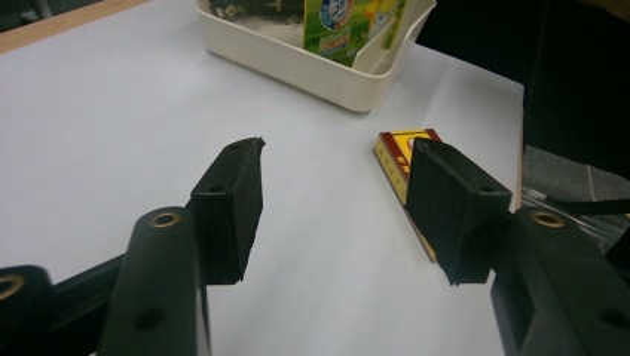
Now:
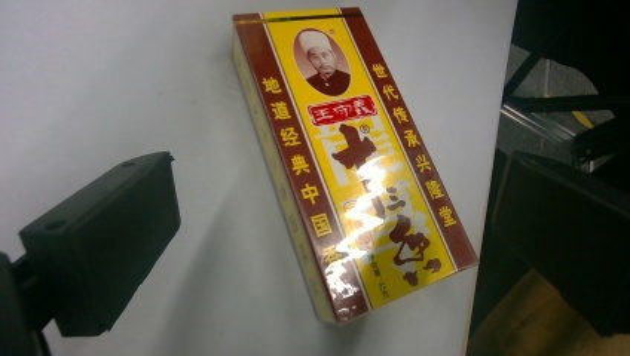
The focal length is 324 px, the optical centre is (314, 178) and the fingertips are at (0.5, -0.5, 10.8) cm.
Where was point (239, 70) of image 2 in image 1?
[381, 156]
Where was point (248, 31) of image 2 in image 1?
[387, 137]
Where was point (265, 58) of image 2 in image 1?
[396, 149]
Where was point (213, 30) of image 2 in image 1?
[364, 141]
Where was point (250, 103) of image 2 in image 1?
[387, 169]
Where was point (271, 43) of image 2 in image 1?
[397, 143]
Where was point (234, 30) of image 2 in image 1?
[378, 138]
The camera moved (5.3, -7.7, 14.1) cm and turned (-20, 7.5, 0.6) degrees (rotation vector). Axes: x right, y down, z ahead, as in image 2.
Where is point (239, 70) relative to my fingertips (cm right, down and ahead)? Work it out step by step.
Same point in image 1: (381, 156)
Lens distortion: small
Without the rotation = (381, 156) rotated by (20, -7.5, -0.6) degrees = (340, 35)
Parallax in x = 340 - 239 = 101 px
Pixels from centre = 340 - 314 = 26 px
Depth = (focal length · move right - pixels from centre · move ahead) / parallax = (324 · 5.3 - 26 · 14.1) / 101 = (1717.2 - 366.6) / 101 = 1350.6 / 101 = 13.4 cm
Right of the camera = (x - centre x) · depth / focal length = (239 - 314) · 13.4 / 324 = -3.1 cm
Down from the camera = (y - centre y) · depth / focal length = (70 - 178) · 13.4 / 324 = -4.5 cm
Offset = (right, down, depth) - fingertips = (-3.1, -4.5, 13.4) - (0.5, -0.5, 10.8) = (-3.6, -4.0, 2.6) cm
Between the fingers? no
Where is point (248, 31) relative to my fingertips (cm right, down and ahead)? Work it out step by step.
Same point in image 1: (387, 137)
Lens distortion: small
Without the rotation = (387, 137) rotated by (20, -7.5, -0.6) degrees = (348, 13)
Parallax in x = 348 - 248 = 100 px
Pixels from centre = 348 - 314 = 34 px
Depth = (focal length · move right - pixels from centre · move ahead) / parallax = (324 · 5.3 - 34 · 14.1) / 100 = (1717.2 - 479.4) / 100 = 1237.8 / 100 = 12.4 cm
Right of the camera = (x - centre x) · depth / focal length = (248 - 314) · 12.4 / 324 = -2.5 cm
Down from the camera = (y - centre y) · depth / focal length = (31 - 178) · 12.4 / 324 = -5.6 cm
Offset = (right, down, depth) - fingertips = (-2.5, -5.6, 12.4) - (0.5, -0.5, 10.8) = (-3.0, -5.1, 1.6) cm
Between the fingers? no
